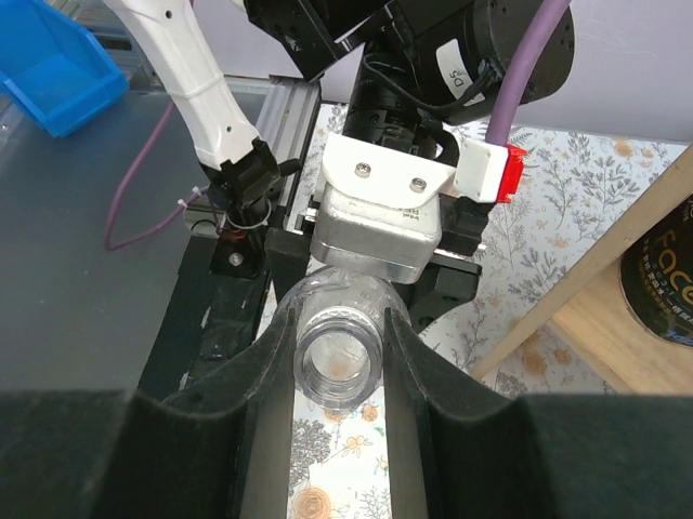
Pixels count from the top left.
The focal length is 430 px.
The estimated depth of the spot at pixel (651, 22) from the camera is 0.597 metres.
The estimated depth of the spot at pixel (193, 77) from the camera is 0.414 metres.
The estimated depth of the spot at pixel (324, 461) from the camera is 0.471 metres.
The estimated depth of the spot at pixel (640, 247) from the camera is 0.314 metres.
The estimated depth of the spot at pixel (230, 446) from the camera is 0.051 metres.
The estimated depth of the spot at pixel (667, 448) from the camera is 0.031 metres.
